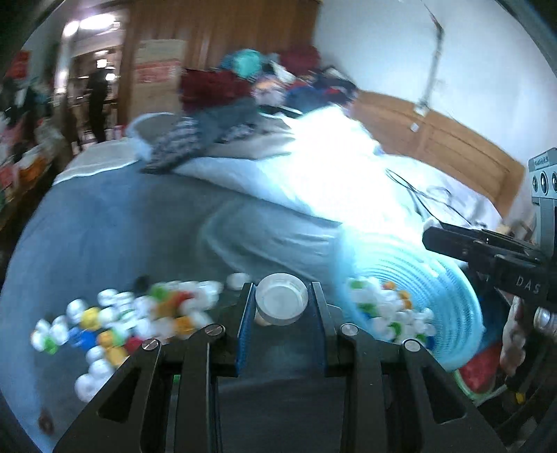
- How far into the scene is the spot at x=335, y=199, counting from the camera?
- 64.4 centimetres.
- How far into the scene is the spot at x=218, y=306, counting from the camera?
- 32.0 centimetres.
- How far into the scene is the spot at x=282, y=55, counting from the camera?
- 146.0 centimetres.
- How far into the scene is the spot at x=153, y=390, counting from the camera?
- 4.7 centimetres.
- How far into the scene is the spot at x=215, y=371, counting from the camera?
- 6.4 centimetres.
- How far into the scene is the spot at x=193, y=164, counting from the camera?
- 67.8 centimetres.
